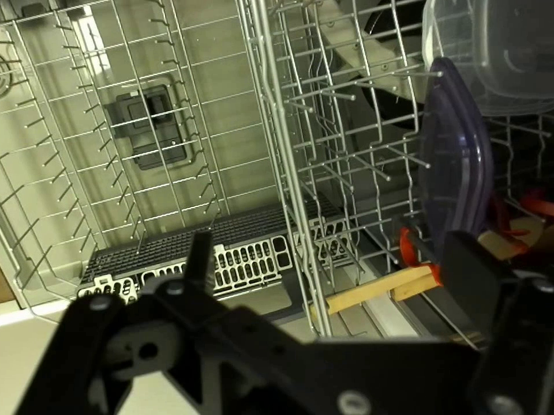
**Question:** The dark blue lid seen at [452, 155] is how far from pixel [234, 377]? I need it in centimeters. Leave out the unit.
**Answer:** 31.3

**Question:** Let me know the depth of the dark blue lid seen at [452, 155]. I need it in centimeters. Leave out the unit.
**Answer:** 35.9

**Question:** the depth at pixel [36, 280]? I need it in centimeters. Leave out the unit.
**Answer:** 83.8

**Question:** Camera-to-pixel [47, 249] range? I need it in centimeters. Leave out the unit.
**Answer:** 80.0

